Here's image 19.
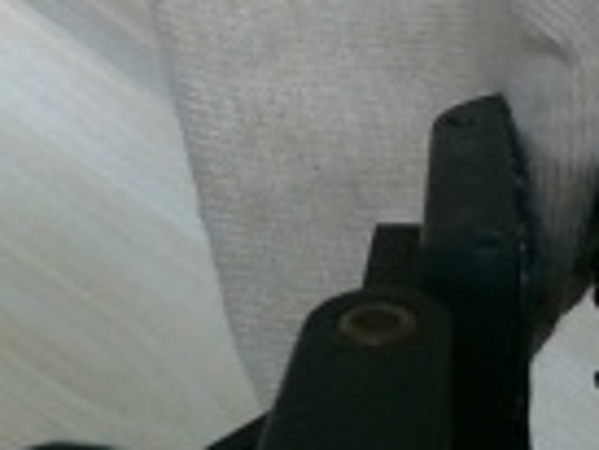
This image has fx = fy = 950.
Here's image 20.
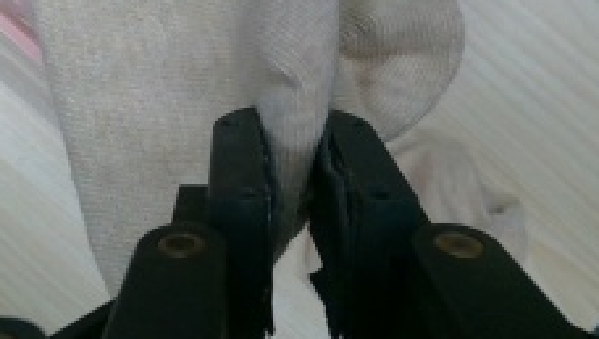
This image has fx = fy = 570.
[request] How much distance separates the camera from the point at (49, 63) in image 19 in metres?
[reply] 0.292
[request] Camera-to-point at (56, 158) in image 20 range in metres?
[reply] 0.284
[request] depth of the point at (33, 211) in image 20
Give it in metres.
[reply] 0.288
